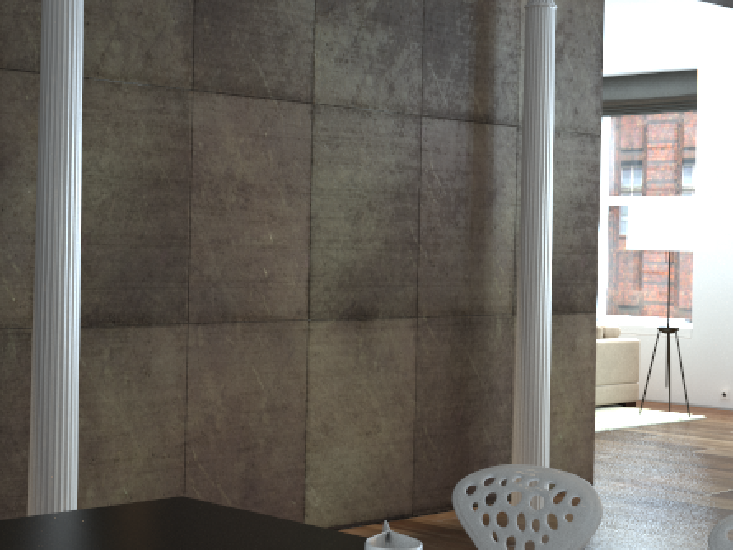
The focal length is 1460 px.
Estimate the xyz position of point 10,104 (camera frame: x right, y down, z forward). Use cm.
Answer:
(-138, -66, 557)

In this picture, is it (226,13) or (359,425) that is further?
(359,425)

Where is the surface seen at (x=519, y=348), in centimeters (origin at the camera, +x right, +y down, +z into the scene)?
(78, 38, 758)

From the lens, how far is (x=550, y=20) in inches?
297

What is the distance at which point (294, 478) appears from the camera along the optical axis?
6.73 m

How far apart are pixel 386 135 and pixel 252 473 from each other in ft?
5.81

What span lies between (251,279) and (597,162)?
269 centimetres

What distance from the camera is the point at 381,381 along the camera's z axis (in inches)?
281

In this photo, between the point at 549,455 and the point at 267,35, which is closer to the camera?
the point at 267,35

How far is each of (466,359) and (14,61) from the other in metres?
3.04

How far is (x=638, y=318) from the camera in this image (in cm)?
1379

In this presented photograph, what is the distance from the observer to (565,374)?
27.0 ft

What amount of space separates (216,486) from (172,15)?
2049 mm

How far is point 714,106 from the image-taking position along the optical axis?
42.2 ft

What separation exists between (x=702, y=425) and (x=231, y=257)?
20.4ft

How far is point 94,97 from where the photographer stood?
5858mm

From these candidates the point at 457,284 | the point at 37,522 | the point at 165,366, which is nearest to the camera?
the point at 37,522

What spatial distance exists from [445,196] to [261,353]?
1449 millimetres

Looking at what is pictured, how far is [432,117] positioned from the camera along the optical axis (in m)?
7.35

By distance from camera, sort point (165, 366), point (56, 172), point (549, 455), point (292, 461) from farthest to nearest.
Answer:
point (549, 455) > point (292, 461) > point (165, 366) > point (56, 172)

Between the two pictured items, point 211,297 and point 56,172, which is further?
point 211,297

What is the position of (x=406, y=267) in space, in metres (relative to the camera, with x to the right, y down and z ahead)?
(0.19, -0.04, 7.24)

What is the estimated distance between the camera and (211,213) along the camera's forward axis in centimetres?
633
